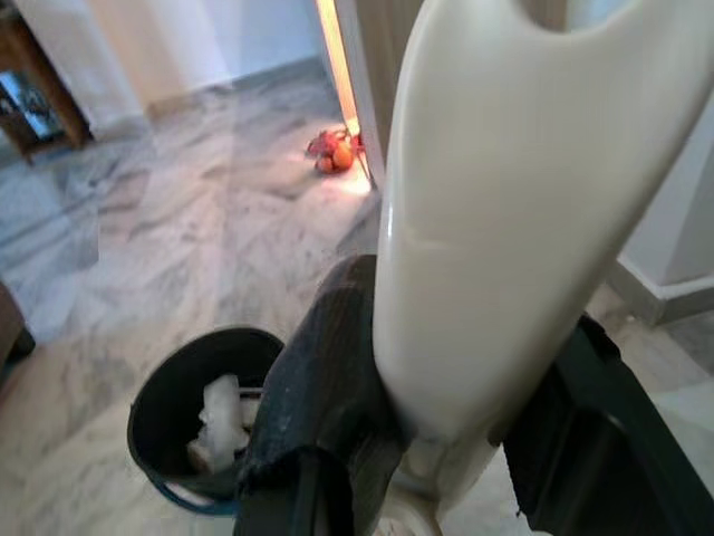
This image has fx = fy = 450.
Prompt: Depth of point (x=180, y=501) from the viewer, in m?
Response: 0.71 m

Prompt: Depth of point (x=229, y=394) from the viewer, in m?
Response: 0.78 m

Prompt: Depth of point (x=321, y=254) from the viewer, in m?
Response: 1.35 m

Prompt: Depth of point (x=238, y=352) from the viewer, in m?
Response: 0.83 m

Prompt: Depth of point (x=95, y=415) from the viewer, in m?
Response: 1.07 m

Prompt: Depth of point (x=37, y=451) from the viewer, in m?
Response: 1.03 m

